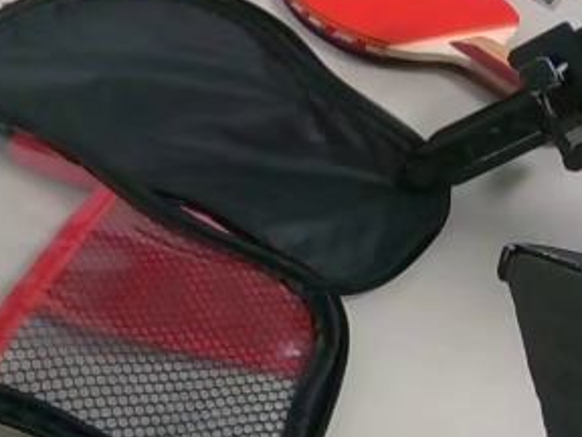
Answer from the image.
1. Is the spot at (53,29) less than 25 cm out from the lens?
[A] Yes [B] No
B
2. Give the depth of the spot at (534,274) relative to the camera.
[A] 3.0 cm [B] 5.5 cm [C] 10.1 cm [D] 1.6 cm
C
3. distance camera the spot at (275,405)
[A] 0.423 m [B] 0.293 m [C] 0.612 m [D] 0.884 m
B
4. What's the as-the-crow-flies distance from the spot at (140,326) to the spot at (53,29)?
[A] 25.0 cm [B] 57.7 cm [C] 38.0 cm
A
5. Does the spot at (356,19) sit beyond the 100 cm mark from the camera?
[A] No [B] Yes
A
